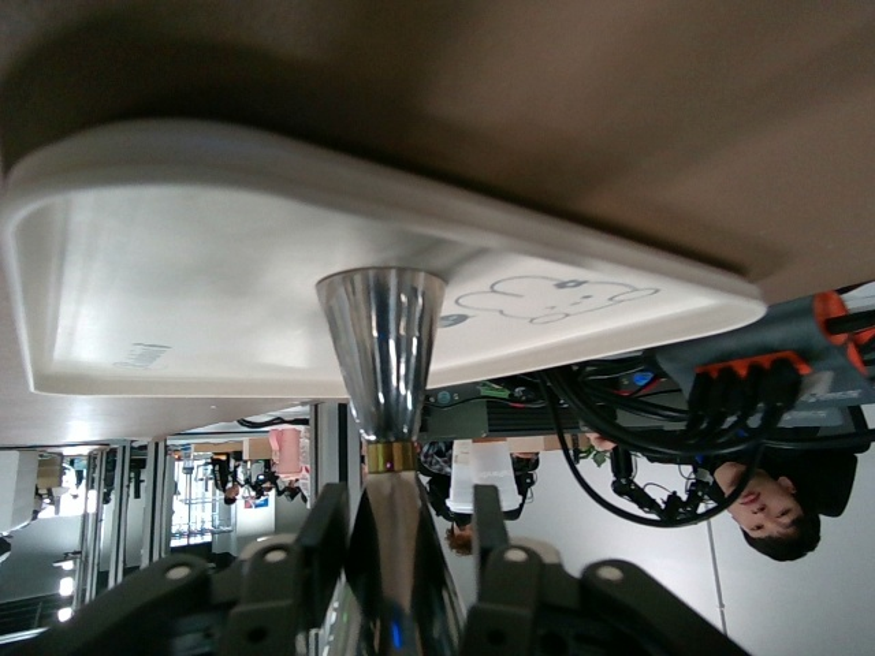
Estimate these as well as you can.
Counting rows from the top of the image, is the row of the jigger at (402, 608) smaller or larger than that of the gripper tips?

Larger

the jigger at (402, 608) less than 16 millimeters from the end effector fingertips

No

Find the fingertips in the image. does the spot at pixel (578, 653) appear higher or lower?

Lower

